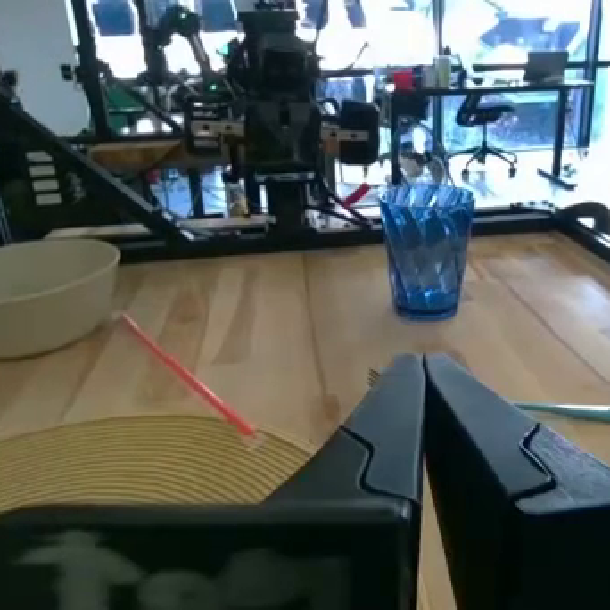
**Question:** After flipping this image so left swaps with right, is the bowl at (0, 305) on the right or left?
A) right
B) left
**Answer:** A

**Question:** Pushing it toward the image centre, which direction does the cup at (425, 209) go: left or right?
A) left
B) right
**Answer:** A

